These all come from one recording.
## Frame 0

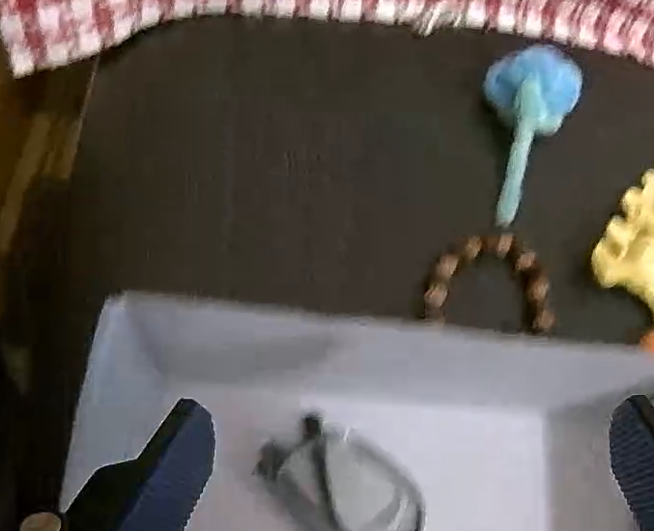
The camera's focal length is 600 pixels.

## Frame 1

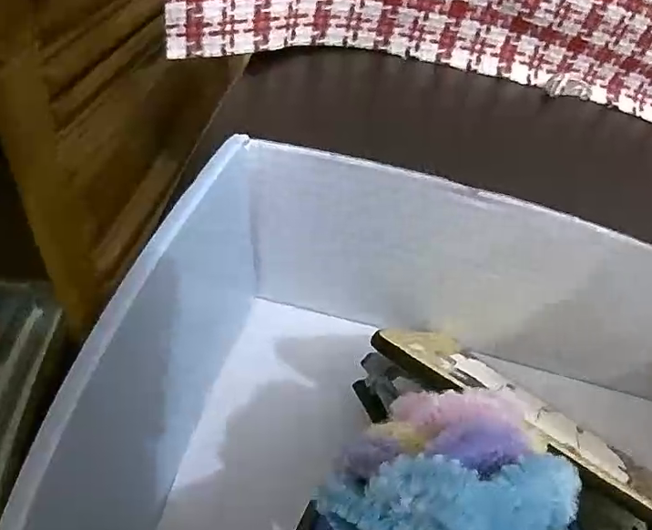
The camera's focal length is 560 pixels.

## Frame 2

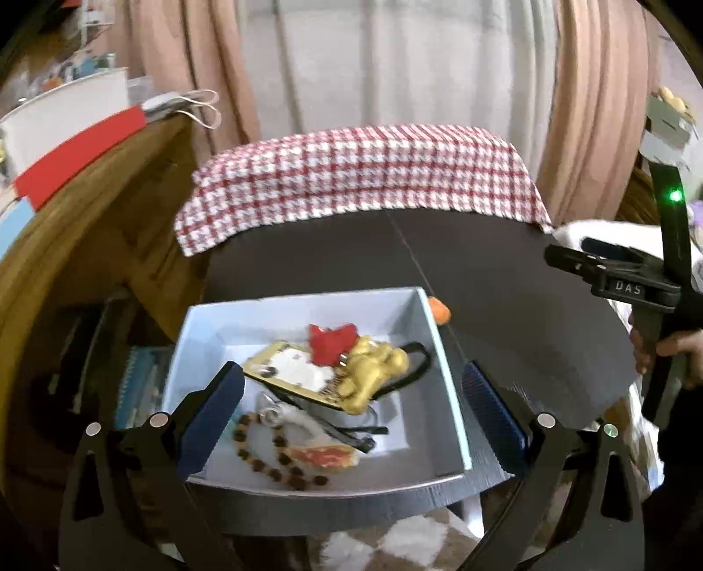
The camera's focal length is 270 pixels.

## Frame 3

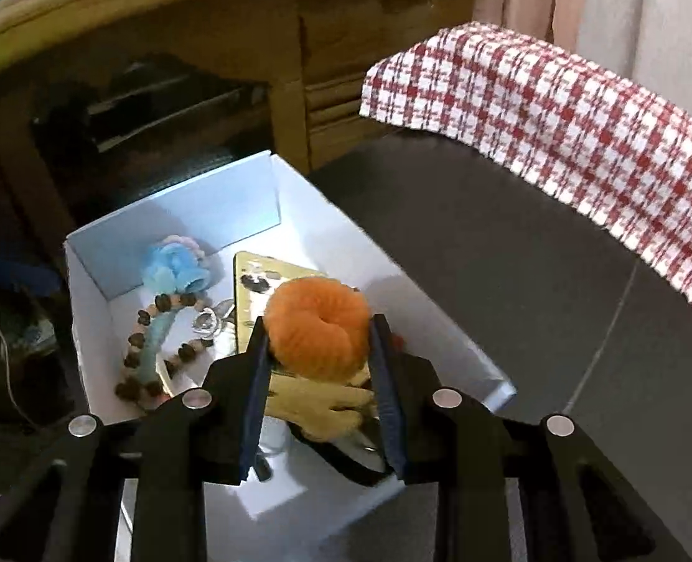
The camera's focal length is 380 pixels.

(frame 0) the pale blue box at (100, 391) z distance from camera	174 millimeters
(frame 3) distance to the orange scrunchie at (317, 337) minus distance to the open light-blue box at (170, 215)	-134 millimeters
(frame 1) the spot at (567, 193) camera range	284 millimeters
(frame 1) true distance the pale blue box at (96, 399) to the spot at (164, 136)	458 millimeters
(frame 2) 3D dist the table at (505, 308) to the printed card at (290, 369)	272 millimeters
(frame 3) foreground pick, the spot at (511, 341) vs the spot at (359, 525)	The spot at (359, 525)
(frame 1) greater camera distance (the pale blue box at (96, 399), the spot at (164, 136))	The spot at (164, 136)
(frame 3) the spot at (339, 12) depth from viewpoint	386 millimeters
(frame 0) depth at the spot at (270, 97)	322 millimeters
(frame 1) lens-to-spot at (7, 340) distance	356 millimeters
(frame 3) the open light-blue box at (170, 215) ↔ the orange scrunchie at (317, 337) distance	184 millimeters
